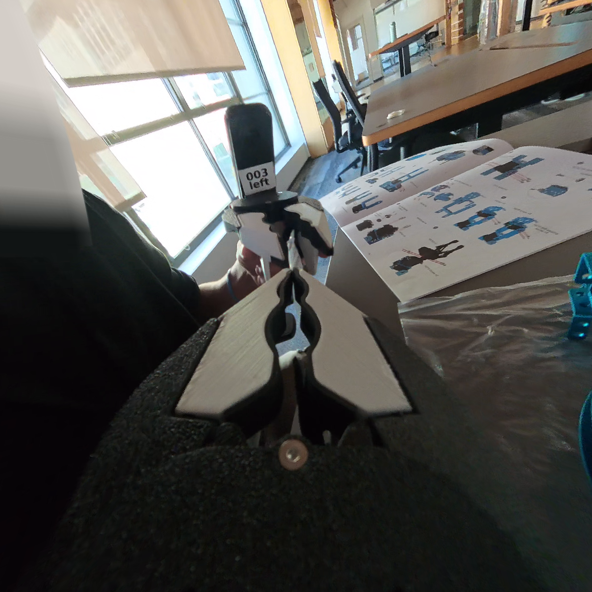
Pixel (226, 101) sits 2.85 meters from the camera.
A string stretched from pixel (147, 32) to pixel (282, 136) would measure 2.88 meters.
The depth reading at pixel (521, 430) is 0.14 meters.
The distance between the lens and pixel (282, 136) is 4.34 meters.
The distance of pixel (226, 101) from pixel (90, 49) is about 1.70 meters.
